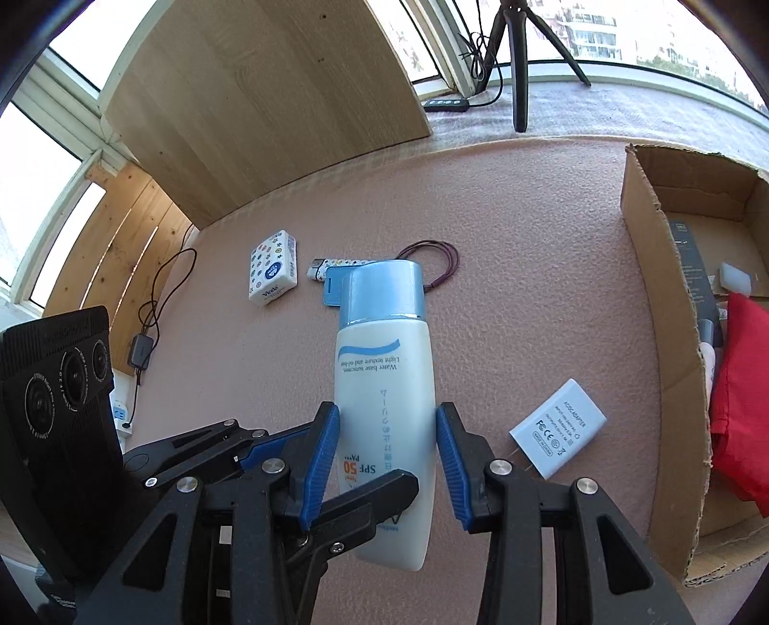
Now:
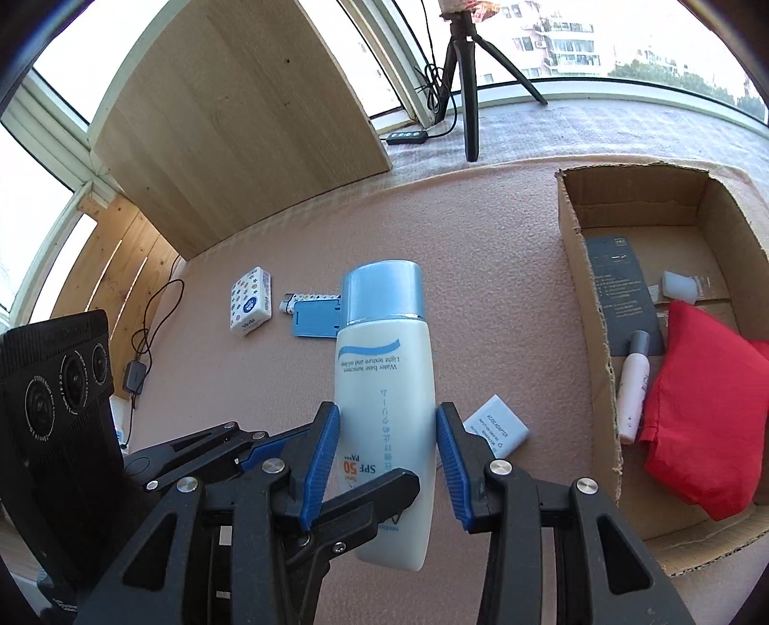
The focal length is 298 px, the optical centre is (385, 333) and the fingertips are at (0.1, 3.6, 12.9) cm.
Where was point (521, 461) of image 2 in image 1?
[591, 453]
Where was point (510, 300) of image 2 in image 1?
[576, 276]
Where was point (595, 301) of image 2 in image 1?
[683, 280]
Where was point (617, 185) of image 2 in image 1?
[679, 170]
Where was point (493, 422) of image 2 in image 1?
[570, 410]
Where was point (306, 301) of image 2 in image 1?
[341, 267]
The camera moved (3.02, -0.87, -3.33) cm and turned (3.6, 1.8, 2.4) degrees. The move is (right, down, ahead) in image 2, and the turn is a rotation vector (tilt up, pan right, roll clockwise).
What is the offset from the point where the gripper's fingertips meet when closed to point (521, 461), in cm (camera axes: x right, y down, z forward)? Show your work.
Same point in image 1: (591, 453)
Lens distortion: too large to triangulate
Depth ~ 16.6 cm
Right of the camera ~ 8.8 cm
Down from the camera ~ 8.3 cm
Offset = (right, down, depth) - fingertips = (8.8, 8.3, 16.6) - (0.1, 3.6, 12.9) = (8.7, 4.7, 3.7) cm
Would the fingertips close on that exact spot? no
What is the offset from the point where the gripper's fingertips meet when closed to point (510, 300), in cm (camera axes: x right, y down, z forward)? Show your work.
Same point in image 1: (576, 276)
Lens distortion: too large to triangulate
Depth ~ 21.5 cm
Right of the camera ~ 9.6 cm
Down from the camera ~ -2.6 cm
Offset = (right, down, depth) - fingertips = (9.6, -2.6, 21.5) - (0.1, 3.6, 12.9) = (9.5, -6.2, 8.6) cm
Would the fingertips close on that exact spot? no
